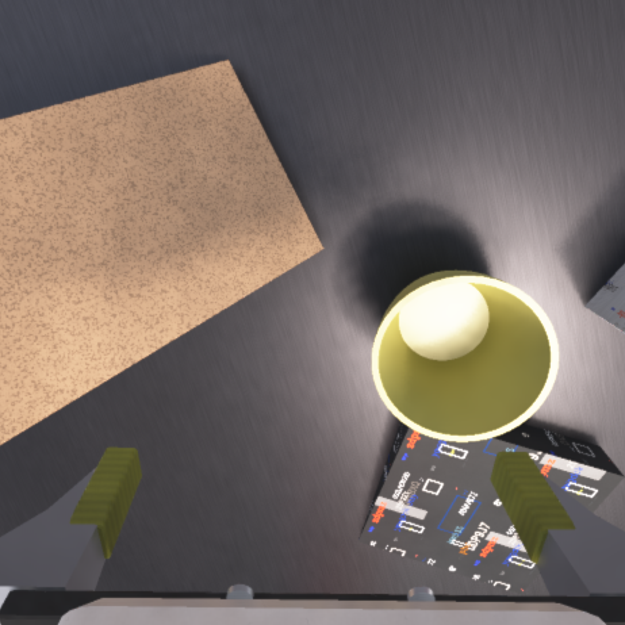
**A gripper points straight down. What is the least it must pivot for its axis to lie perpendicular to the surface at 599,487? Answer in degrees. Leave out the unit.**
14

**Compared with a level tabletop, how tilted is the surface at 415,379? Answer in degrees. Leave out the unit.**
78

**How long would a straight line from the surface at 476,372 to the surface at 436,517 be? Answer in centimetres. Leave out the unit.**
11.6

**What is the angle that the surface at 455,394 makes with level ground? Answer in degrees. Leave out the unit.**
79

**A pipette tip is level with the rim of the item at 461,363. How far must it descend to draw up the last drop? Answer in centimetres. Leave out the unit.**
7.3

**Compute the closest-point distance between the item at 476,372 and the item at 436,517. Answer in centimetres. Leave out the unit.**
1.6

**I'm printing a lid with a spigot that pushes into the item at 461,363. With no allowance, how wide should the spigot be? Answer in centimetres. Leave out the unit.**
8.1

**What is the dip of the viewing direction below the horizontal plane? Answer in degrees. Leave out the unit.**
72

